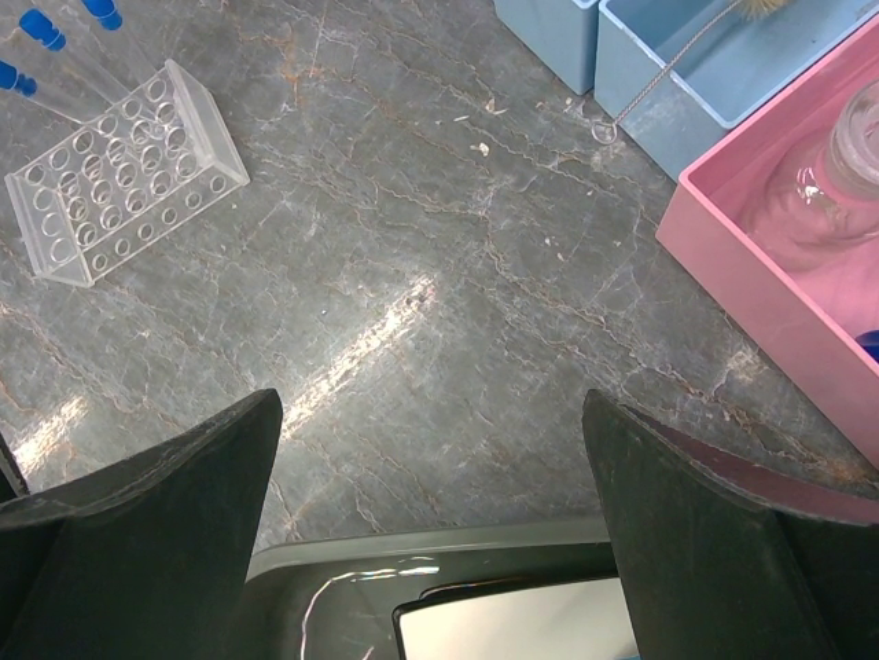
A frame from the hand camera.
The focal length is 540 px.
If a robot used the blue cap @ (x=35, y=26)'s position as its estimate of where the bristle brush @ (x=606, y=131) is, which way would that estimate be off in the image, left or right? left
Suppose the blue cap @ (x=35, y=26) is moved to where the bristle brush @ (x=606, y=131) now sits. Which way does it go in the image, left or right? right
If a printer prints this photo starting from its top edge, which of the bristle brush @ (x=606, y=131) or the blue cap @ (x=35, y=26) gets printed first? the blue cap
Should someone behind the camera, looking the same way, grab the pink bin @ (x=804, y=319) with their left or right hand if they want to reach across their body? left
